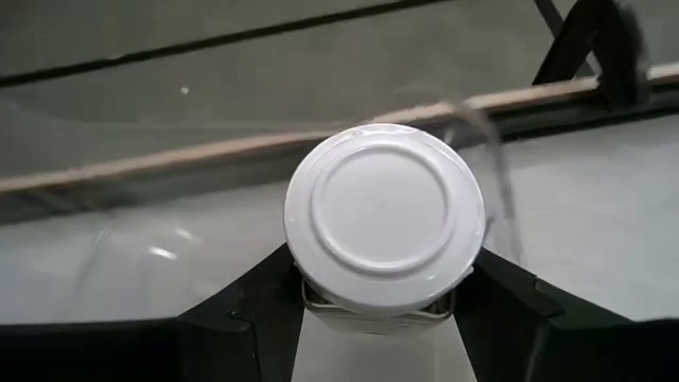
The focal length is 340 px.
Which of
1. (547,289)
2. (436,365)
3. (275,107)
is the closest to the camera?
(547,289)

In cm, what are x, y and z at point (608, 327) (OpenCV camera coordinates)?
(3.6, 1.9, 4.7)

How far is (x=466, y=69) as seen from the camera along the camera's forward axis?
3.736 ft

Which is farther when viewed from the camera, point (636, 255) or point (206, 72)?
point (206, 72)

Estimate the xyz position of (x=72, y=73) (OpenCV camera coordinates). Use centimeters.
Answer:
(-103.0, -44.6, 129.2)

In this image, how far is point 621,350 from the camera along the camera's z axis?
0.146 feet

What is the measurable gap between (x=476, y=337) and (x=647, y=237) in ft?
0.593

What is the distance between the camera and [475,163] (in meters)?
0.230

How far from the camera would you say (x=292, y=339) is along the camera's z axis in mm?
84

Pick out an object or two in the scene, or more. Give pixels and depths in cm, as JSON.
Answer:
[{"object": "white-lidded spice jar", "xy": [384, 213], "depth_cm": 7.5}]

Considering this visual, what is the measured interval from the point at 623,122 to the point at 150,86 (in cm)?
137.4

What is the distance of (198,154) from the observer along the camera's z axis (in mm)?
251

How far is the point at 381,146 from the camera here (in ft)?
0.261

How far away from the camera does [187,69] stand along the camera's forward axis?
124.8cm

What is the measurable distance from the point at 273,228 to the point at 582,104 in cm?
21.8

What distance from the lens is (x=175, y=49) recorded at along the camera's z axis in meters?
1.287

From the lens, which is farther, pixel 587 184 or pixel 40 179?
pixel 40 179

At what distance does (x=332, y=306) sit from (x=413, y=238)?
1.16 inches
